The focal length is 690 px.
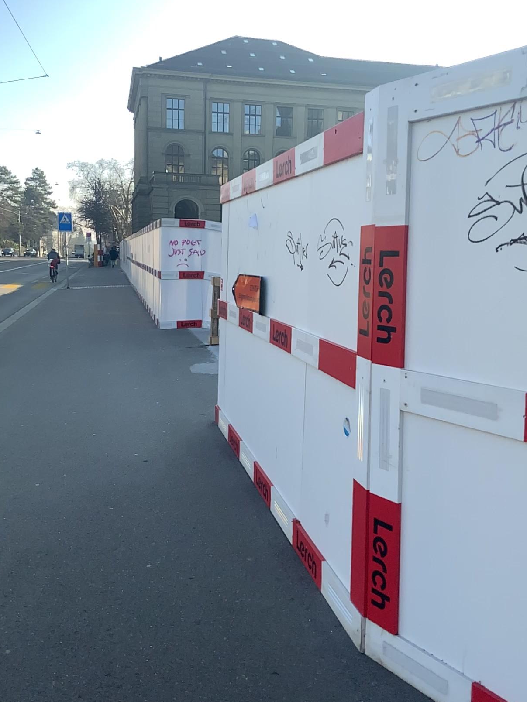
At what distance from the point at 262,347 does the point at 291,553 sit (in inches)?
53.6

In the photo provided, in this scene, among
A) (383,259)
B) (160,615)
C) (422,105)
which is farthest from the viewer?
(160,615)

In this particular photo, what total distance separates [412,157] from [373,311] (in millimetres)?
570

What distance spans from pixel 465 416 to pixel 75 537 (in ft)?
7.65

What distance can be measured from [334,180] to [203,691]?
211 cm

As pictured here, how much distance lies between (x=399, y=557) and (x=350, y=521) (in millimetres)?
241

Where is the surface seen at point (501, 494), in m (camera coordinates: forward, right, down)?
(2.17, 0.74, 0.45)

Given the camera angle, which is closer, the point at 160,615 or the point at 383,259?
the point at 383,259

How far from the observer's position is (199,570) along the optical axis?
11.1ft

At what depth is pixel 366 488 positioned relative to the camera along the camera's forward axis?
2.64 m

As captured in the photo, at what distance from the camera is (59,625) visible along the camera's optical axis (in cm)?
289

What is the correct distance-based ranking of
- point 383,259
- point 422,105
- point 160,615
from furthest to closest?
point 160,615
point 383,259
point 422,105

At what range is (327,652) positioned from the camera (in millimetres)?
2728

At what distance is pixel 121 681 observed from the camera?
253cm

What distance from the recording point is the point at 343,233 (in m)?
2.98

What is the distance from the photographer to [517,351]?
6.84 feet

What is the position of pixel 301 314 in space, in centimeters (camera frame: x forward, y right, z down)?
(355, 20, -19)

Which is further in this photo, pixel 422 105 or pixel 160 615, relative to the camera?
pixel 160 615

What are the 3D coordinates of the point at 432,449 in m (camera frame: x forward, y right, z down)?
(2.39, 0.58, 0.34)

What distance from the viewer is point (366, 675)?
259cm

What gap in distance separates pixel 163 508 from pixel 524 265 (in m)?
2.79

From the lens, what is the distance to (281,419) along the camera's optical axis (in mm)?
3951
